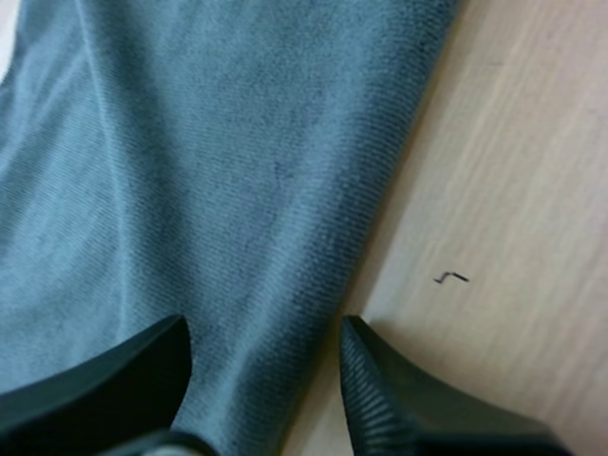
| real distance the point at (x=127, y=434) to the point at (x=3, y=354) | 19.4 centimetres |
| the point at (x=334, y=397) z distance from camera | 12.2 centimetres |
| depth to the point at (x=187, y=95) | 18.6 centimetres |
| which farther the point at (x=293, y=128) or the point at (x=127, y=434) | the point at (x=293, y=128) |
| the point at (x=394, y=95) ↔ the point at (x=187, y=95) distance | 11.2 centimetres |
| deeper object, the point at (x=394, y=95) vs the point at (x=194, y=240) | the point at (x=194, y=240) |
